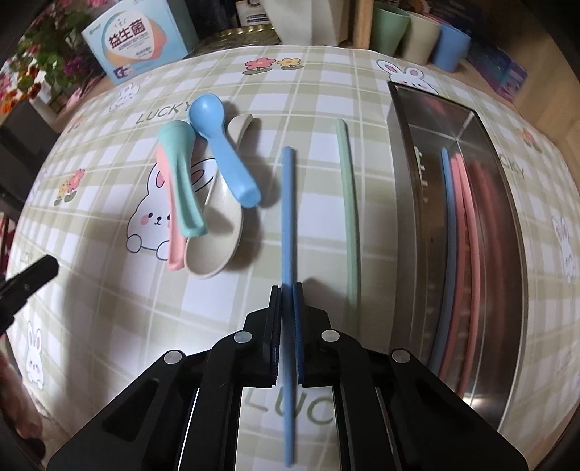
Q1. Estimate how far the green chopstick at (348,202) lies from the steel tray at (402,202) in the physical scene.
A: 2 cm
B: 4 cm
C: 6 cm
D: 9 cm
A1. B: 4 cm

Q2. i need the depth for the blue chopstick at (288,202)
A: 15 cm
B: 32 cm
A2. A: 15 cm

Q3. How far is the green chopstick at (348,202) from me, looking through this camera?
A: 8 cm
B: 14 cm
C: 27 cm
D: 4 cm
A3. B: 14 cm

Q4. So how far away from us is the steel tray at (402,202) in this picture?
A: 55 cm
B: 34 cm
C: 12 cm
D: 20 cm
A4. C: 12 cm

